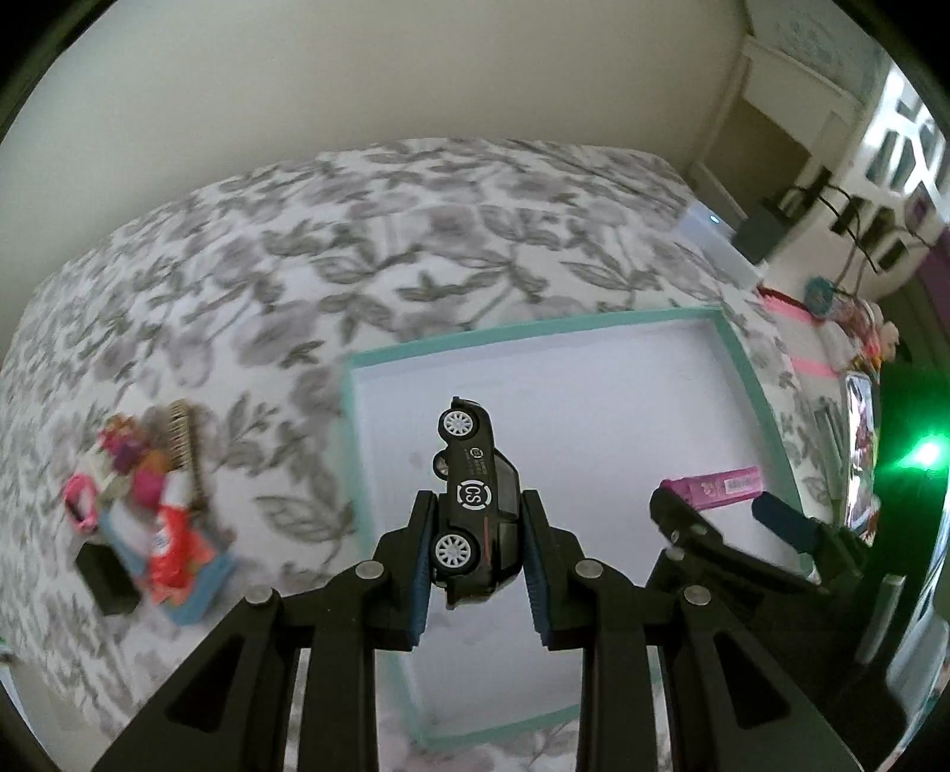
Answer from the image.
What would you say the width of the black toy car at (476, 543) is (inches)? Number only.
1.0
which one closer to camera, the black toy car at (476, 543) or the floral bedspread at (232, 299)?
black toy car
